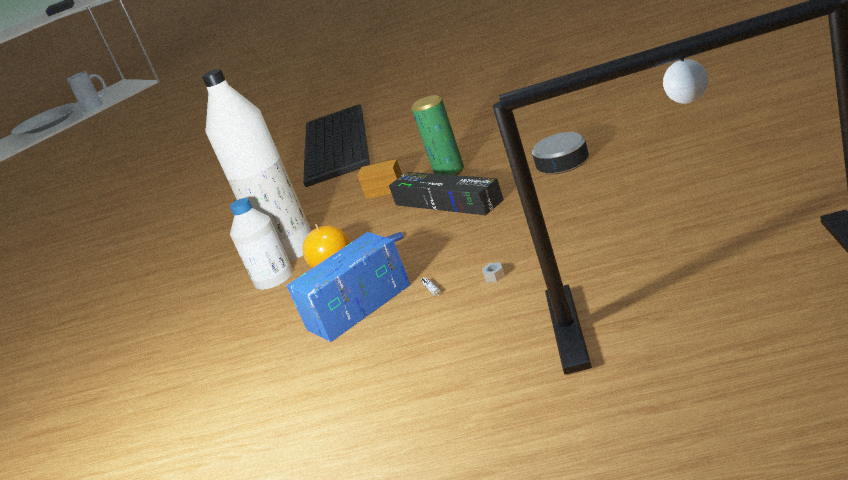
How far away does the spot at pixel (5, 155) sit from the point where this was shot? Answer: 2.70 metres
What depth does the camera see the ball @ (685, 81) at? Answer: 0.85 metres
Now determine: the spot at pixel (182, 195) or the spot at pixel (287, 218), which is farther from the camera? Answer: the spot at pixel (182, 195)
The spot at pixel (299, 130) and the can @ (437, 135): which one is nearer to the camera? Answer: the can @ (437, 135)
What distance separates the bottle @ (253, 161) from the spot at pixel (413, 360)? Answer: 0.45 metres
